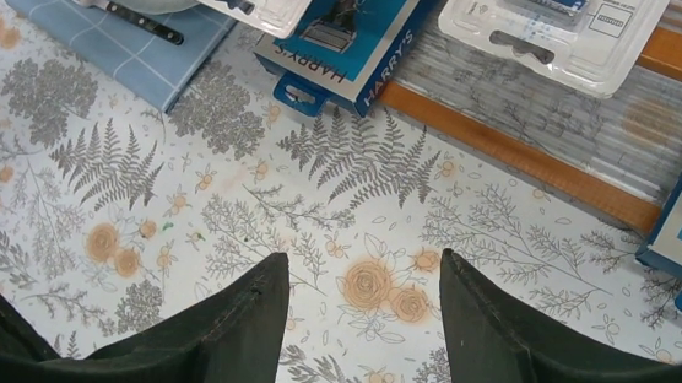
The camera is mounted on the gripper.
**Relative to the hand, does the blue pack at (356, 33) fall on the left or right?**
Left, no doubt.

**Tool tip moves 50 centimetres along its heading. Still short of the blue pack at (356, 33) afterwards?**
no

